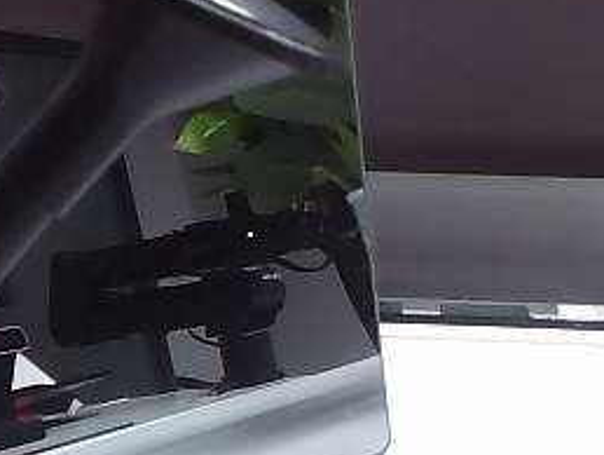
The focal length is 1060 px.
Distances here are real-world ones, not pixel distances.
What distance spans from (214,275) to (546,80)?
12.63 inches

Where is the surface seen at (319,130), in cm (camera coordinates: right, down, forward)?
(0.7, -3.8, 42.4)

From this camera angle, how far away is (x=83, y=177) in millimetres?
219

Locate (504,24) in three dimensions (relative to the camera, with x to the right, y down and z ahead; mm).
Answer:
(122, -121, 644)

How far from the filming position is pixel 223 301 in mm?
414

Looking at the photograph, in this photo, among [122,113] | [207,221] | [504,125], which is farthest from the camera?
[504,125]

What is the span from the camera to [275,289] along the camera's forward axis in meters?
0.423

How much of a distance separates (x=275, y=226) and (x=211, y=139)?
0.042 metres

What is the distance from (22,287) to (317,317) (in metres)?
0.117

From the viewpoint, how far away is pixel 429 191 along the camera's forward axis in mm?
694

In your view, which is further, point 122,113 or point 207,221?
point 207,221

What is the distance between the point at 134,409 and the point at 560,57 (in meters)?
0.370

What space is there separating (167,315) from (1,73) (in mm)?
104

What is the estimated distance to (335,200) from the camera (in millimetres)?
430

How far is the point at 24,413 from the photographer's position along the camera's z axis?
384 millimetres

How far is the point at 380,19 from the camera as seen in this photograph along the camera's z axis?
2.167ft

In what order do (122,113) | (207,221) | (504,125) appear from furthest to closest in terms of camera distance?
(504,125)
(207,221)
(122,113)

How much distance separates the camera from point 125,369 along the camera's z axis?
0.399m

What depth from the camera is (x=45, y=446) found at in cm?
38.7

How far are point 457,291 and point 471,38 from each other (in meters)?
0.171

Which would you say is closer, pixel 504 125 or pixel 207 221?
pixel 207 221

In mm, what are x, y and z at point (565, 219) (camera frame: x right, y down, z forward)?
(171, -6, 685)
